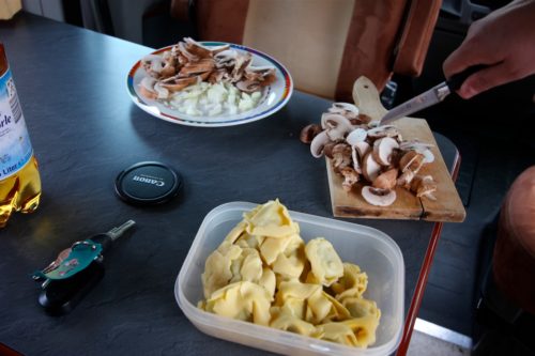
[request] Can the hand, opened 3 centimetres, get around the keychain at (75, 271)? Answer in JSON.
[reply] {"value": false}
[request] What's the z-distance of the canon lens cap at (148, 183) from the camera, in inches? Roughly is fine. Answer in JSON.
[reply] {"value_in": 32}
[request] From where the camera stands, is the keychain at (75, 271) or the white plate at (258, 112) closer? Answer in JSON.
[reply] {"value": "keychain"}
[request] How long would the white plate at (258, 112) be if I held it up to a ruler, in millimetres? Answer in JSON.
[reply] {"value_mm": 205}
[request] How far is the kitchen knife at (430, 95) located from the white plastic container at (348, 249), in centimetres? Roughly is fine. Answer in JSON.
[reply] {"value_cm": 22}
